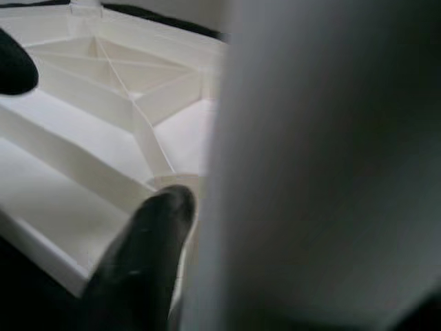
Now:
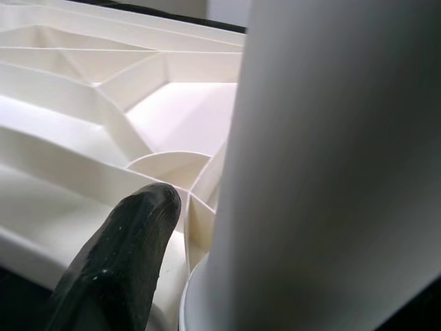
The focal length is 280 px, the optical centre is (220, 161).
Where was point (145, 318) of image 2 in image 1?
on the gripper
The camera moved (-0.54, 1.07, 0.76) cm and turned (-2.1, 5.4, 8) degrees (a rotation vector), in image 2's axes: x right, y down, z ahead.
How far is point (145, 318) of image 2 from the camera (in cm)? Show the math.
Match in image 1: it moves with the camera, so can't triangulate
Depth ≈ 6.8 cm
